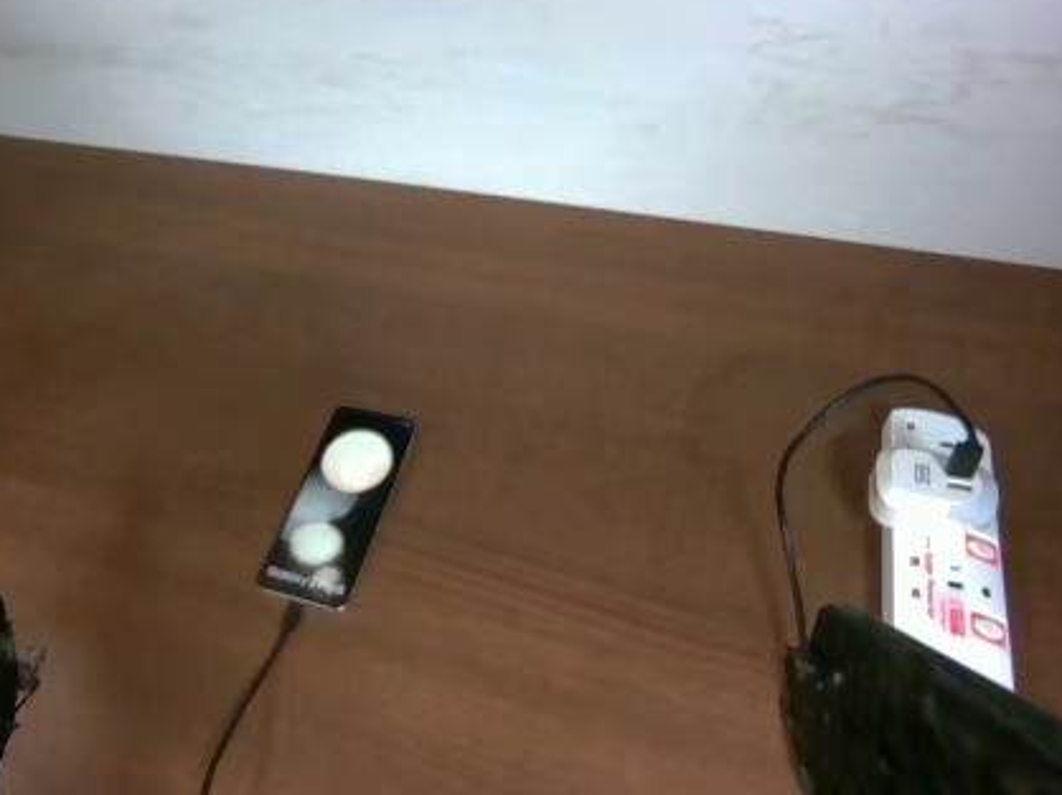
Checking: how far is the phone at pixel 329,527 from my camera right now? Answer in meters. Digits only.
0.614

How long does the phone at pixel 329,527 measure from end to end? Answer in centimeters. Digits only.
16.2

